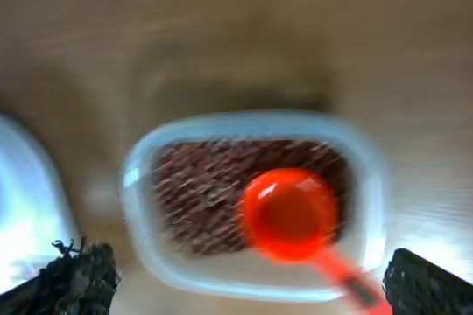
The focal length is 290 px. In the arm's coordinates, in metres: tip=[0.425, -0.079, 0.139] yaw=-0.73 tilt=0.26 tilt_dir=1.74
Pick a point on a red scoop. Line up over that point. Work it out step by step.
Red scoop: pixel (290, 214)
Spot straight below the gripper: (286, 172)
Gap right in the image ≈ 0.003 m
Gap up in the image ≈ -0.031 m
Image right, in the arm's axes = (cos(yaw), sin(yaw)) = (cos(-0.73), sin(-0.73)) = (0.745, -0.667)
Image up, in the arm's axes = (-sin(yaw), cos(yaw)) = (0.667, 0.745)
Move = gap right × image right + gap up × image up = 0.003 × (0.745, -0.667) + (-0.031) × (0.667, 0.745) = (-0.018, -0.025) m
New position = tip + move = (0.425, -0.079) + (-0.018, -0.025) = (0.407, -0.104) m
Length of the move = √((-0.018)² + (-0.025)²) = 0.031 m
Lined up to begin with (within 0.02 m)? 0.031 ≥ 0.02, so no
